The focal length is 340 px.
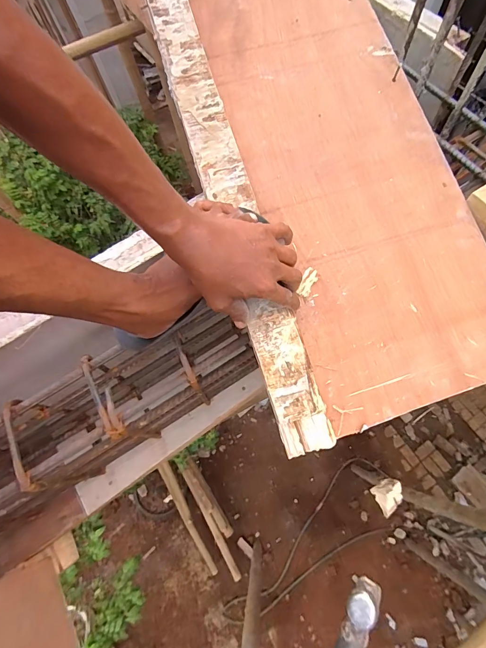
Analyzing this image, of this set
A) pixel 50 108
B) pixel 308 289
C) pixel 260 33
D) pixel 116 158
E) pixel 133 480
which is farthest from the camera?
pixel 133 480

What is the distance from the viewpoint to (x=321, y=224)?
0.45 m

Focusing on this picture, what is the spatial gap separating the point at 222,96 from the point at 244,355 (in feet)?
1.23

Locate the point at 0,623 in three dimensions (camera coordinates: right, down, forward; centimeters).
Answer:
(-31.8, 38.9, 50.3)

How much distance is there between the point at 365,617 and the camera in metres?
0.29

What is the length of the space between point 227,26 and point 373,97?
0.24 meters

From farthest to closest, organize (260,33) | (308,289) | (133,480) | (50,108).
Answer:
(133,480), (260,33), (308,289), (50,108)

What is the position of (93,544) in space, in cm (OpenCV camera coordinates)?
(-65.0, 95.2, 162.6)

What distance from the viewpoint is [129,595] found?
5.014 feet

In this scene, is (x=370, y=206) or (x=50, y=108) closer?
(x=50, y=108)

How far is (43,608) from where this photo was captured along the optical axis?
58.1cm

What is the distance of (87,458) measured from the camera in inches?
19.07

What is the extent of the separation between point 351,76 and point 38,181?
2029 mm

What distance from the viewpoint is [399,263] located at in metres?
0.44

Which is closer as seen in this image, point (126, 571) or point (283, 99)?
point (283, 99)

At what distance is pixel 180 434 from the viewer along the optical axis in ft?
2.13

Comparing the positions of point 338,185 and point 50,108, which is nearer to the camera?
point 50,108

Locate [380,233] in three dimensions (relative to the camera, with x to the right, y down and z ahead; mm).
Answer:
(187, -124, 448)

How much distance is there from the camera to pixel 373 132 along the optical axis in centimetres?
46.2

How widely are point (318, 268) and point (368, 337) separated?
4.24 inches

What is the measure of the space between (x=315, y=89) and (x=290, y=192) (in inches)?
6.73

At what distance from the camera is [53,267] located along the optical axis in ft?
0.92

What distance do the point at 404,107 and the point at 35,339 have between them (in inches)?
23.72
